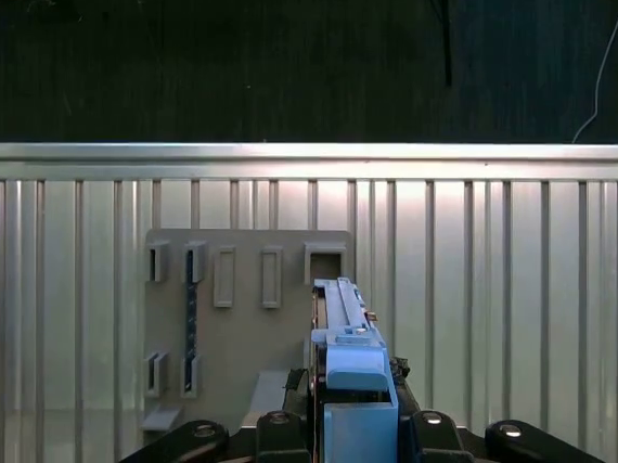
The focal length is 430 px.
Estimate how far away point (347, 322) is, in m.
0.170
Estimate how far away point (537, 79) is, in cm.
126.6
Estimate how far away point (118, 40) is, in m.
1.247
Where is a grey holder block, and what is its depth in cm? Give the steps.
Pixel: (272, 254)
Edges: (272, 246), (272, 308)
Size in the image = 308 - 246 = 62 px
True size ≈ 6.0 cm
Distance from the camera = focal length · true size / size in the image = 430 · 6.0 / 62 = 41.6 cm
